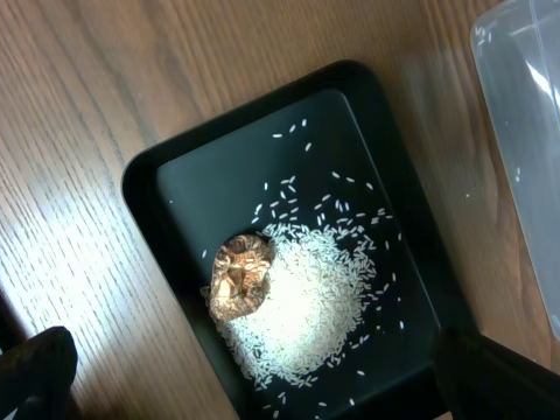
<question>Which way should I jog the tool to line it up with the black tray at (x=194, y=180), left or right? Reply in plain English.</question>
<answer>The side of the gripper that the black tray at (x=194, y=180) is on is the left.</answer>
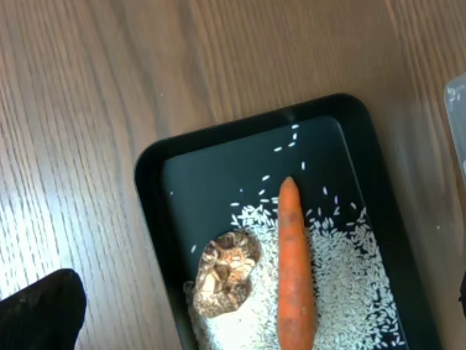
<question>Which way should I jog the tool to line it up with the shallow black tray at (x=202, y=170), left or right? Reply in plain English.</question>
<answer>The side of the gripper that the shallow black tray at (x=202, y=170) is on is the left.</answer>
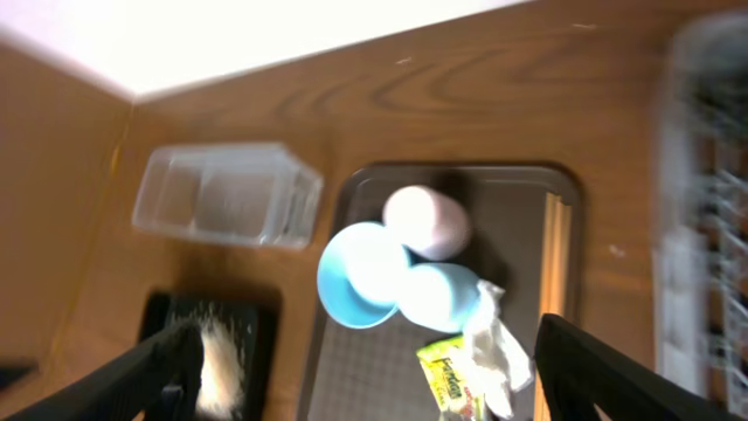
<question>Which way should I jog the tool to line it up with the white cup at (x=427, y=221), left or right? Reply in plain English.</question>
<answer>The side of the gripper that the white cup at (x=427, y=221) is on is the right.</answer>
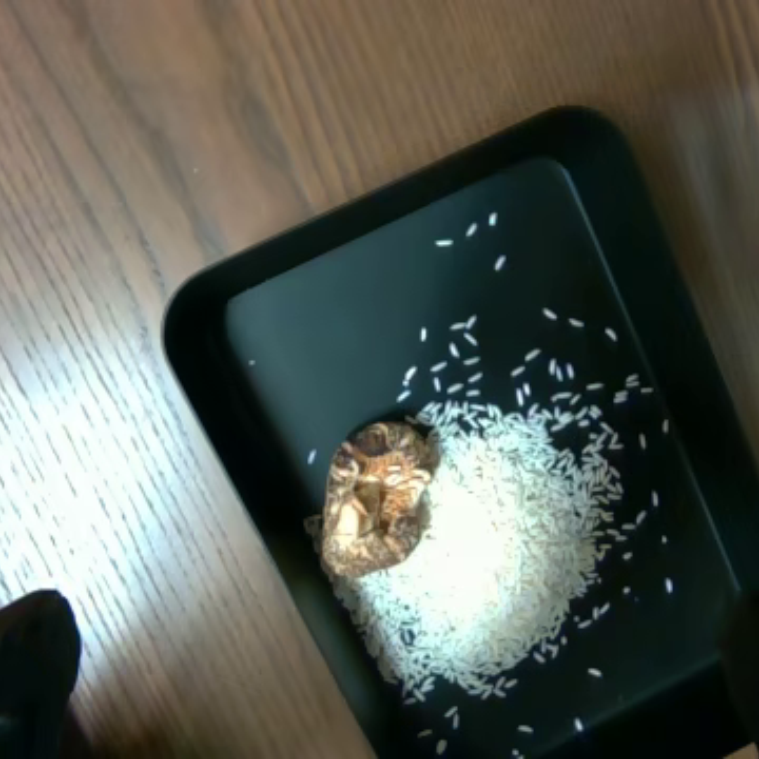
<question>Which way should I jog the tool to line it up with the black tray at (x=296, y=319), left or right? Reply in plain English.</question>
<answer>The side of the gripper that the black tray at (x=296, y=319) is on is the left.</answer>
